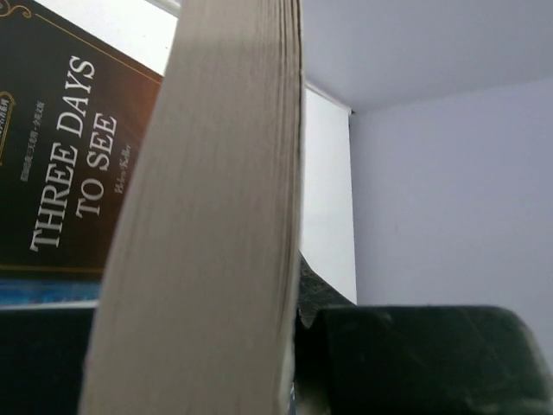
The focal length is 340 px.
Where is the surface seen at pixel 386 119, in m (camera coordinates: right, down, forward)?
(0.227, -0.195, 0.711)

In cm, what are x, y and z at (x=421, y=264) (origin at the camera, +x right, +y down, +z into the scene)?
(28.3, 10.5, 67.0)

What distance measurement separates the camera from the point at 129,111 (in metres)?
0.214

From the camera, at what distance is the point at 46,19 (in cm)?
17.9

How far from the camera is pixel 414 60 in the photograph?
0.491 m

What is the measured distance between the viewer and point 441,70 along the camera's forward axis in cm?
52.3

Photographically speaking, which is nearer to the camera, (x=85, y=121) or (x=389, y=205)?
(x=85, y=121)

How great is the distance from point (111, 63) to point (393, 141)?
60.4 centimetres

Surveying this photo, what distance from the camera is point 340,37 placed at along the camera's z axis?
0.423 meters

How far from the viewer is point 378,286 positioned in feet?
2.351

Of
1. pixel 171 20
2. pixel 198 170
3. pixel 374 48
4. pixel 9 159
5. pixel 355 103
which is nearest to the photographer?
pixel 198 170

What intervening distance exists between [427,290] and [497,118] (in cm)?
34.3

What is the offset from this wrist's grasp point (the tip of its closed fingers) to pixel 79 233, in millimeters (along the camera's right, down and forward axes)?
(-109, -4, 42)

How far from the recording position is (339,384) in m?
0.030

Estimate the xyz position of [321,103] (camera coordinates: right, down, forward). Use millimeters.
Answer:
(77, -195, 604)

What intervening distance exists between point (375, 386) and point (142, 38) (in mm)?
354

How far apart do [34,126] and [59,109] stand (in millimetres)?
16

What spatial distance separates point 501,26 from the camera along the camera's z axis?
0.399 meters

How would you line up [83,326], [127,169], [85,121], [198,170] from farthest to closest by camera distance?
[127,169], [85,121], [198,170], [83,326]

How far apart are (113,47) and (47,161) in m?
0.084

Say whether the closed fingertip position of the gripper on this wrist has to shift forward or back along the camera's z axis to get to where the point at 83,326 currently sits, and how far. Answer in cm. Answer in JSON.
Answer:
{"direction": "back", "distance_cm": 11.7}

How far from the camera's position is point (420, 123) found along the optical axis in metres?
0.671

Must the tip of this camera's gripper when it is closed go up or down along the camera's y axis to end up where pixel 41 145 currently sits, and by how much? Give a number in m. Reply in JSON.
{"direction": "up", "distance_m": 0.051}

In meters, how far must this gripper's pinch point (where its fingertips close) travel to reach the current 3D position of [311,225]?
0.410

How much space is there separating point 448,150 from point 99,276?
63.5cm

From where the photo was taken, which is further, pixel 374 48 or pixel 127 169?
pixel 374 48

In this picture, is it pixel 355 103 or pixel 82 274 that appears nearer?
pixel 82 274
